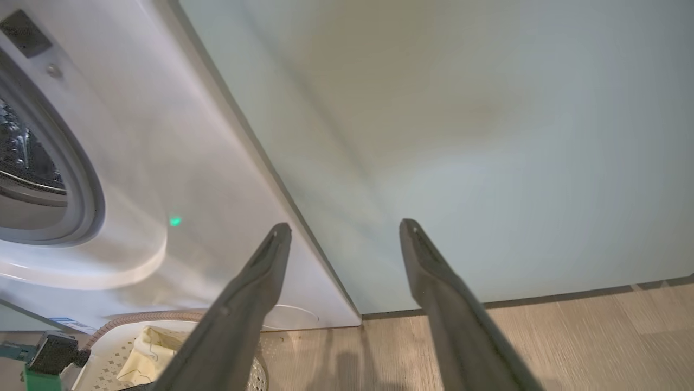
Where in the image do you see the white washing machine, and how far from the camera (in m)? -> (162, 163), 0.18 m
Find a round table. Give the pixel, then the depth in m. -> I can't find the round table in this picture.
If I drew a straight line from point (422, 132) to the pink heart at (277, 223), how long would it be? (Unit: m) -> I can't see the pink heart here.
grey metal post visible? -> No.
